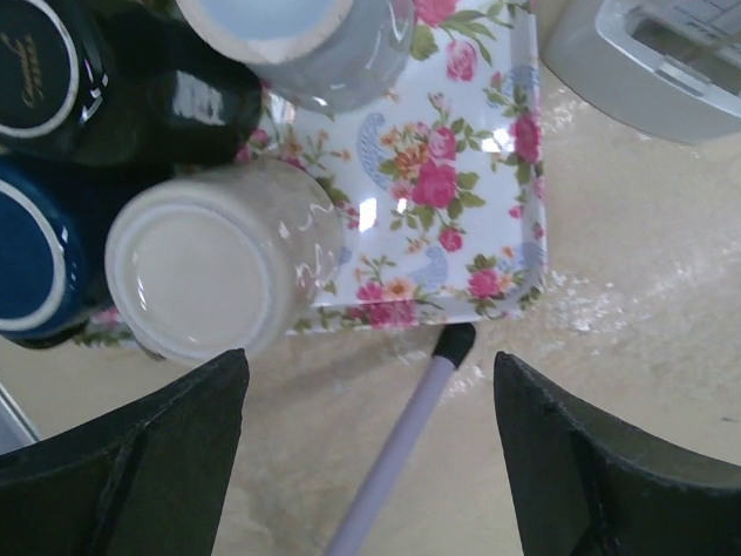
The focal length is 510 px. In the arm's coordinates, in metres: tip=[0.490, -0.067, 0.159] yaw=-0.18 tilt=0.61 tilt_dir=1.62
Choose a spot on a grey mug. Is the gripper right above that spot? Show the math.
Grey mug: pixel (280, 22)
Spot straight below the gripper: (419, 261)
Error right in the image ≈ -0.039 m
Error up in the image ≈ 0.102 m
Image right, in the arm's axes = (cos(yaw), sin(yaw)) = (cos(-0.18), sin(-0.18)) = (0.984, -0.179)
Image up, in the arm's axes = (-sin(yaw), cos(yaw)) = (0.179, 0.984)
Move = error right * image right + error up * image up = -0.039 * (0.984, -0.179) + 0.102 * (0.179, 0.984) = (-0.020, 0.107) m
New position = tip + move = (0.490, -0.067) + (-0.020, 0.107) = (0.470, 0.040) m
Length of the move = sqrt((-0.020)^2 + 0.107^2) = 0.109 m
Lined up (within 0.02 m)? 0.109 >= 0.02, so no
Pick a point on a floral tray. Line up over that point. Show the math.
Floral tray: pixel (442, 191)
Spot straight below the gripper: (419, 261)
Error right in the image ≈ 0.011 m
Error up in the image ≈ 0.040 m
Image right, in the arm's axes = (cos(yaw), sin(yaw)) = (cos(-0.18), sin(-0.18)) = (0.984, -0.179)
Image up, in the arm's axes = (-sin(yaw), cos(yaw)) = (0.179, 0.984)
Move = error right * image right + error up * image up = 0.011 * (0.984, -0.179) + 0.040 * (0.179, 0.984) = (0.018, 0.037) m
New position = tip + move = (0.490, -0.067) + (0.018, 0.037) = (0.508, -0.030) m
Length of the move = sqrt(0.018^2 + 0.037^2) = 0.041 m
Lined up to begin with (within 0.02 m)? 0.041 >= 0.02, so no
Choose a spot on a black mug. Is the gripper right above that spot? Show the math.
Black mug: pixel (27, 63)
Spot straight below the gripper: (419, 261)
Error right in the image ≈ -0.119 m
Error up in the image ≈ 0.087 m
Image right, in the arm's axes = (cos(yaw), sin(yaw)) = (cos(-0.18), sin(-0.18)) = (0.984, -0.179)
Image up, in the arm's axes = (-sin(yaw), cos(yaw)) = (0.179, 0.984)
Move = error right * image right + error up * image up = -0.119 * (0.984, -0.179) + 0.087 * (0.179, 0.984) = (-0.102, 0.107) m
New position = tip + move = (0.490, -0.067) + (-0.102, 0.107) = (0.388, 0.040) m
Length of the move = sqrt((-0.102)^2 + 0.107^2) = 0.148 m
Lined up (within 0.02 m)? 0.148 >= 0.02, so no
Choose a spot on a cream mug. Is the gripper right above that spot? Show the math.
Cream mug: pixel (203, 257)
Spot straight below the gripper: (419, 261)
Error right in the image ≈ -0.080 m
Error up in the image ≈ 0.018 m
Image right, in the arm's axes = (cos(yaw), sin(yaw)) = (cos(-0.18), sin(-0.18)) = (0.984, -0.179)
Image up, in the arm's axes = (-sin(yaw), cos(yaw)) = (0.179, 0.984)
Move = error right * image right + error up * image up = -0.080 * (0.984, -0.179) + 0.018 * (0.179, 0.984) = (-0.075, 0.032) m
New position = tip + move = (0.490, -0.067) + (-0.075, 0.032) = (0.415, -0.035) m
Length of the move = sqrt((-0.075)^2 + 0.032^2) = 0.082 m
Lined up (within 0.02 m)? 0.082 >= 0.02, so no
